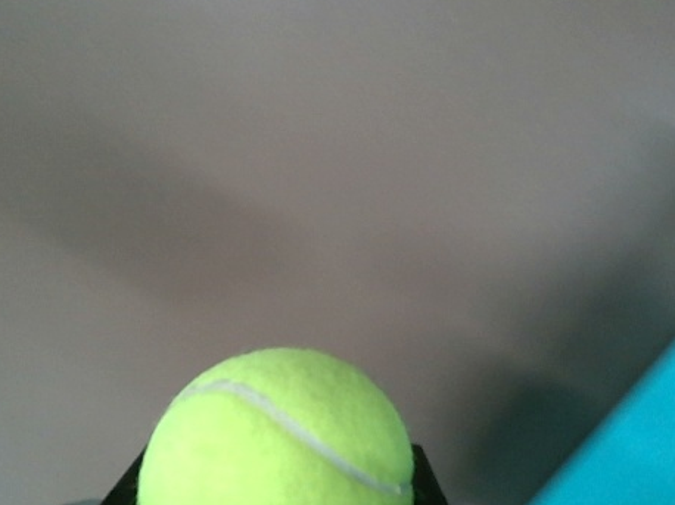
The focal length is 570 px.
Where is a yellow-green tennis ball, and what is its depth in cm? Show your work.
Pixel: (274, 496)
Edges: (139, 481), (410, 481)
Apparent span = 410 - 139 = 271 px
True span ≈ 6.3 cm
Depth = focal length * true span / apparent span = 570 * 6.3 / 271 = 13.3 cm
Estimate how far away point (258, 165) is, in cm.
29.3
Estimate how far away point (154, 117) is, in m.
0.294
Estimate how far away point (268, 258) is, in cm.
30.7
